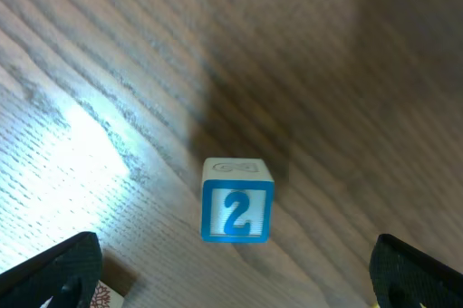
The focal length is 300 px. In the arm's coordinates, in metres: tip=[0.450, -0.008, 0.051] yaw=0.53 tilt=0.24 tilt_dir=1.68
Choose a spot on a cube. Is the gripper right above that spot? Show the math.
Cube: at (237, 180)
Where the gripper would land: (224, 208)
Error right in the image ~ 0.005 m
Error up in the image ~ 0.012 m
Image right, in the arm's axes = (cos(yaw), sin(yaw)) = (cos(0.53), sin(0.53)) = (0.863, 0.506)
Image up, in the arm's axes = (-sin(yaw), cos(yaw)) = (-0.506, 0.863)
Move = error right * image right + error up * image up = 0.005 * (0.863, 0.506) + 0.012 * (-0.506, 0.863) = (-0.002, 0.013) m
Target = tip + move = (0.450, -0.008) + (-0.002, 0.013) = (0.448, 0.005) m
Length of the move = sqrt((-0.002)**2 + 0.013**2) = 0.013 m
Lined up (within 0.02 m)? 0.013 < 0.02, so yes
